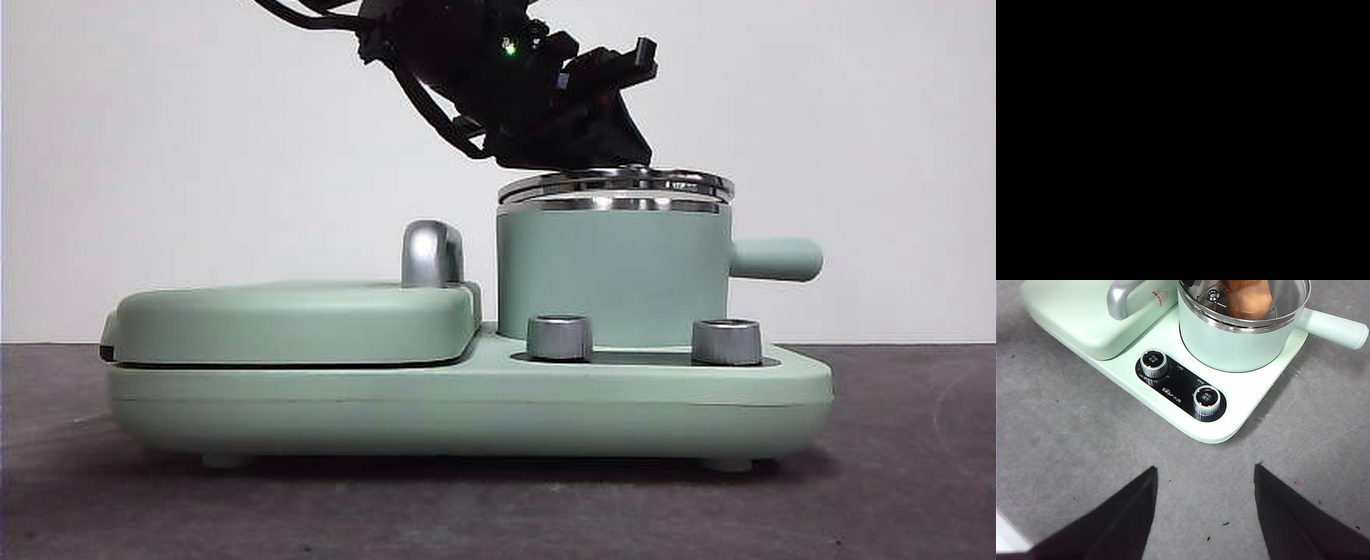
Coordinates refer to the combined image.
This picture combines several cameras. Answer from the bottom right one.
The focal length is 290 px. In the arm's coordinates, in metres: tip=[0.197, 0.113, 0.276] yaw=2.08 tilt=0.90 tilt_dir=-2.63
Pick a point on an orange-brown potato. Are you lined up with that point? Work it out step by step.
Orange-brown potato: at (1248, 294)
Going straight down, the gripper lands at: (1202, 540)
Offset right in the image ≈ 0.049 m
Offset up in the image ≈ 0.248 m
Image right, in the arm's axes = (cos(yaw), sin(yaw)) = (cos(2.08), sin(2.08)) = (-0.487, 0.873)
Image up, in the arm's axes = (-sin(yaw), cos(yaw)) = (-0.873, -0.487)
Move = offset right × image right + offset up × image up = 0.049 × (-0.487, 0.873) + 0.248 × (-0.873, -0.487) = (-0.240, -0.078) m
New position = tip + move = (0.197, 0.113) + (-0.240, -0.078) = (-0.043, 0.035) m
Length of the move = √((-0.240)² + (-0.078)²) = 0.252 m
Lined up (within 0.02 m)? 0.252 ≥ 0.02, so no
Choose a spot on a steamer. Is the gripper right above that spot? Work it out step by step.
Steamer: at (1241, 344)
Going straight down, the gripper lands at: (1202, 540)
Offset right in the image ≈ 0.041 m
Offset up in the image ≈ 0.189 m
Image right, in the arm's axes = (cos(yaw), sin(yaw)) = (cos(2.08), sin(2.08)) = (-0.487, 0.873)
Image up, in the arm's axes = (-sin(yaw), cos(yaw)) = (-0.873, -0.487)
Move = offset right × image right + offset up × image up = 0.041 × (-0.487, 0.873) + 0.189 × (-0.873, -0.487) = (-0.185, -0.056) m
New position = tip + move = (0.197, 0.113) + (-0.185, -0.056) = (0.012, 0.057) m
Length of the move = √((-0.185)² + (-0.056)²) = 0.193 m
Lined up (within 0.02 m)? 0.193 ≥ 0.02, so no
